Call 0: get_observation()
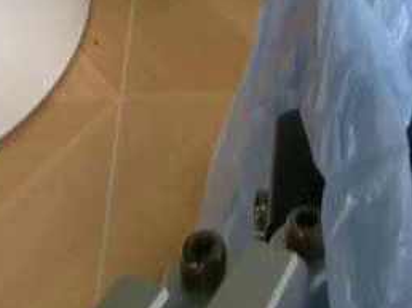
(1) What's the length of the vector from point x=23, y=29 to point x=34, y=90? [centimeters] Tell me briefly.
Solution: 5.7 centimetres
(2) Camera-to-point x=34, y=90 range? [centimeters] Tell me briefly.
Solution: Around 54.8 centimetres.
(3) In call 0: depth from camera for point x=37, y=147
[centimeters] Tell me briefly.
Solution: That's 55.0 centimetres.
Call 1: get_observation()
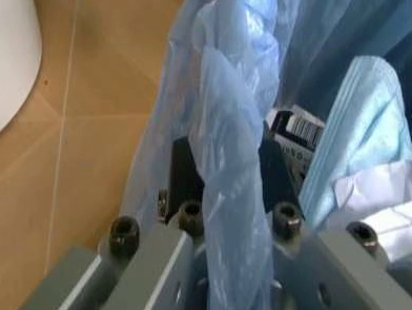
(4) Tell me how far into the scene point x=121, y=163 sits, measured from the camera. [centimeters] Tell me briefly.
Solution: Estimated at 50.6 centimetres.
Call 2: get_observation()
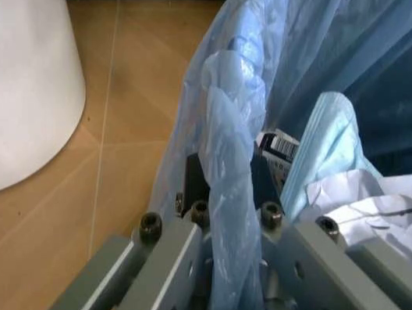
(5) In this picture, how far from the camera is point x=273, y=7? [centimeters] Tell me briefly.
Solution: I'd say 14.4 centimetres.
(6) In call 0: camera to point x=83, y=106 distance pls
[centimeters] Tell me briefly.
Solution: It's roughly 56.8 centimetres from the lens.
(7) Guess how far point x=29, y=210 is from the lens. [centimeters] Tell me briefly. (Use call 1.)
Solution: Looks like 45.7 centimetres.
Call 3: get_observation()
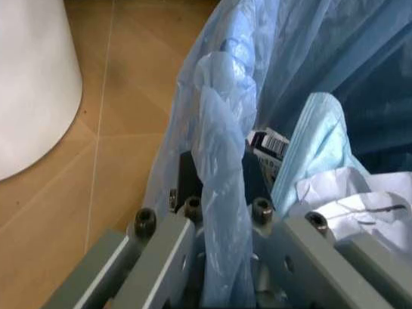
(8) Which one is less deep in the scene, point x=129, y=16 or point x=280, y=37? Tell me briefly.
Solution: Point x=280, y=37 is closer to the camera.
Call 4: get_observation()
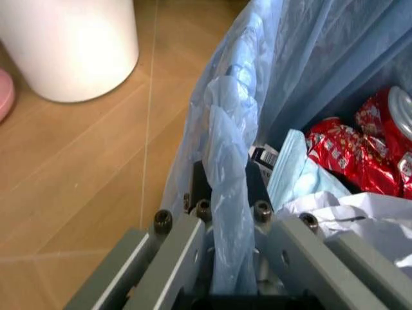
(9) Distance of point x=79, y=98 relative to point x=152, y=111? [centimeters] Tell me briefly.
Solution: It comes to 19.3 centimetres.
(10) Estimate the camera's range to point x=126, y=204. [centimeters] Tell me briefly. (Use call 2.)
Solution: Looks like 47.6 centimetres.
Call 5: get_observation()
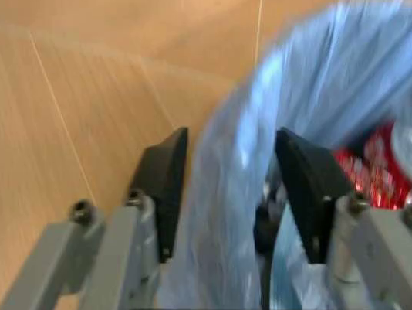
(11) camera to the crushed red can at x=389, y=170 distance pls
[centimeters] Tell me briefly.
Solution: Looks like 19.9 centimetres.
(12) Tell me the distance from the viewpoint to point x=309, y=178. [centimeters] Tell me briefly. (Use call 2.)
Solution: It's roughly 16.3 centimetres from the lens.
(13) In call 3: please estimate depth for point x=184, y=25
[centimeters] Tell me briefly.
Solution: About 72.8 centimetres from the camera.
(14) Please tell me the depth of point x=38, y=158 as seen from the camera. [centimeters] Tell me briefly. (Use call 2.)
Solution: It's about 46.3 centimetres away.
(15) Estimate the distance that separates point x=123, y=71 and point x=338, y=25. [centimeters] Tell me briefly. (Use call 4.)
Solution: ~56.3 centimetres
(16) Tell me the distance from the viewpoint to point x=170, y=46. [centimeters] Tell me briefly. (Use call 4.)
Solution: The camera is 72.2 centimetres from point x=170, y=46.
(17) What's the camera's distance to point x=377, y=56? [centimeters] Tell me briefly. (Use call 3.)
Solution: Roughly 18.7 centimetres.
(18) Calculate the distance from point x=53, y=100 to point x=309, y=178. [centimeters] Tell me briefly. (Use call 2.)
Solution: approx 45.1 centimetres
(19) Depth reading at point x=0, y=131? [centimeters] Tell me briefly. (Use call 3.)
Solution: It's roughly 38.5 centimetres from the lens.
